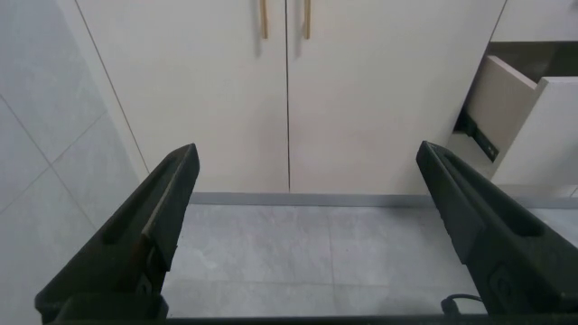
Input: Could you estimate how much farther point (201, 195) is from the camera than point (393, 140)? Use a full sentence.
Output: The distance from the camera to point (201, 195) exceeds that to point (393, 140) by 0.22 m.
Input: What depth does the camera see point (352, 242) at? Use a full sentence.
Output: Seen from the camera, point (352, 242) lies at a depth of 0.81 m.
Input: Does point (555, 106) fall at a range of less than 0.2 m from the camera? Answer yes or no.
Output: no
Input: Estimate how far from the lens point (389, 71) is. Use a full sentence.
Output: The camera sees point (389, 71) at a depth of 0.56 m.
